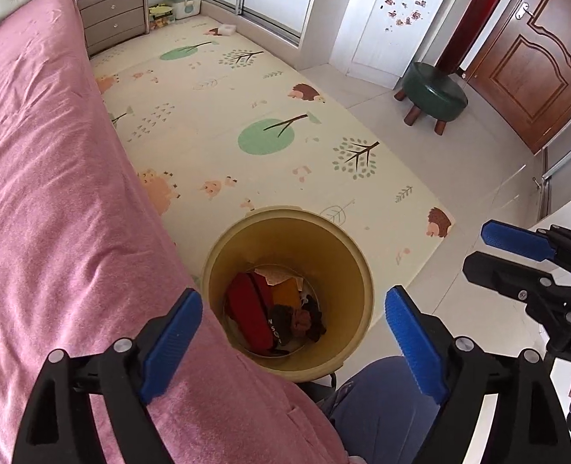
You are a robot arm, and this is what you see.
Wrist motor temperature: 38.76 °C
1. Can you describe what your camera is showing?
My gripper is above a round tan container with dark red, brown and mustard-coloured items inside, beside a pink fabric-covered surface, with a patterned mat, a small stool and a wooden door further away.
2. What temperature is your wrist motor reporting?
38.76 °C
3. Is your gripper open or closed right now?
Open
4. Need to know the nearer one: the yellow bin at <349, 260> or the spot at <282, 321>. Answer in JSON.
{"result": "yellow bin"}
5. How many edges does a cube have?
12 edges
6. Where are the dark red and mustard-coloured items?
They are inside the round tan container.
